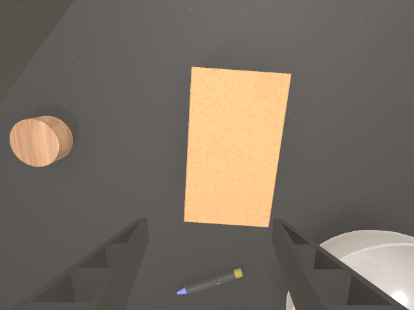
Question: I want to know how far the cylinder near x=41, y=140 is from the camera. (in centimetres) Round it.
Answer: 27

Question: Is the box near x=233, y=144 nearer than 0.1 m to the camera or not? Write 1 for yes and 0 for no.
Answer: 0

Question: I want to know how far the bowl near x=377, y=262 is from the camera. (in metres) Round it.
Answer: 0.33

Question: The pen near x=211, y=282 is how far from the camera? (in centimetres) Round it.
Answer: 34

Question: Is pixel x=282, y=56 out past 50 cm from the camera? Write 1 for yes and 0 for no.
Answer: 0

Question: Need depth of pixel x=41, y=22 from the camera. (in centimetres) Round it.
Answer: 70

